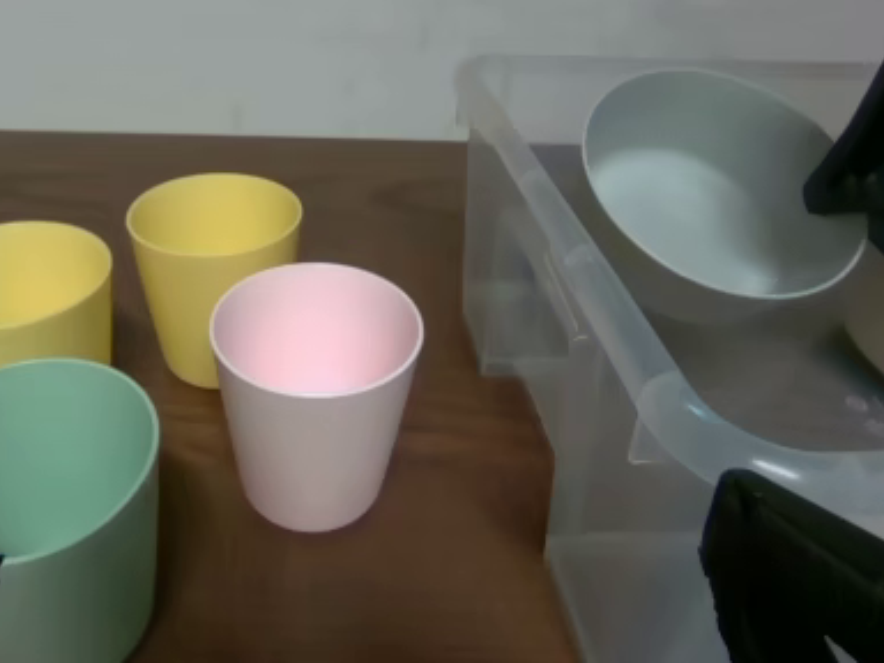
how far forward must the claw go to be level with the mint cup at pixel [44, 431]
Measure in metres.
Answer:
About 0.129 meters.
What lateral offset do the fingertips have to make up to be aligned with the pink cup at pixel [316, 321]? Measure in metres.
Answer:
0.007 meters to the left.
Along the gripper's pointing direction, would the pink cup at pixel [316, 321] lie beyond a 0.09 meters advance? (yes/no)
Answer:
Yes.
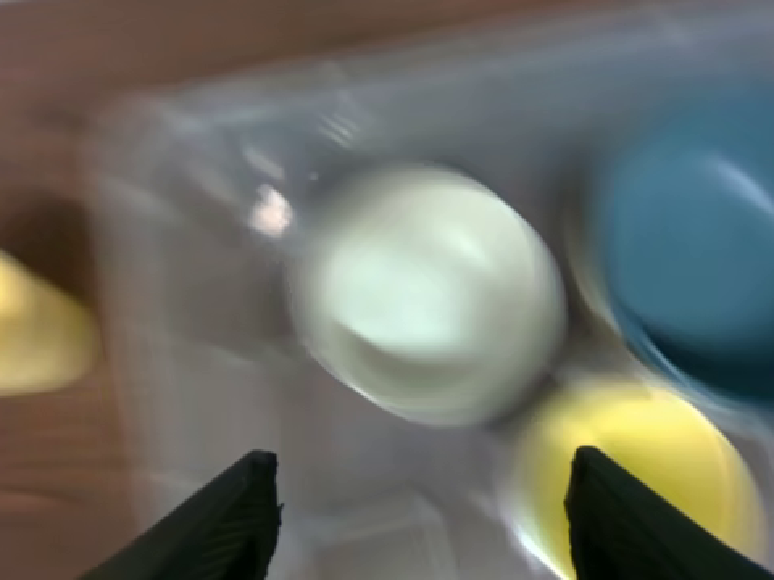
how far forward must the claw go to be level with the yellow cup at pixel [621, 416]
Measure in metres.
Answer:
About 0.091 meters.
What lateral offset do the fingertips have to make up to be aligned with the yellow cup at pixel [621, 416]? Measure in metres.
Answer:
0.083 meters to the right.
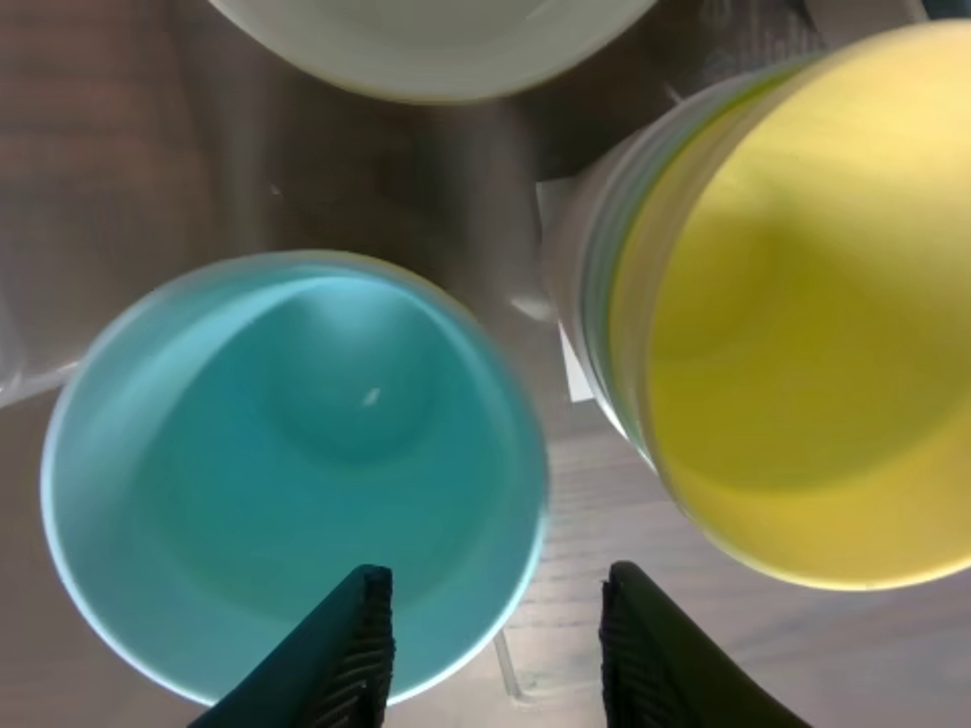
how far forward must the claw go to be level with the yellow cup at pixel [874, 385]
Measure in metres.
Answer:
About 0.045 meters.
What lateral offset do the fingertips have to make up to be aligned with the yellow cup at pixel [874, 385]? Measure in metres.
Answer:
0.079 meters to the right.
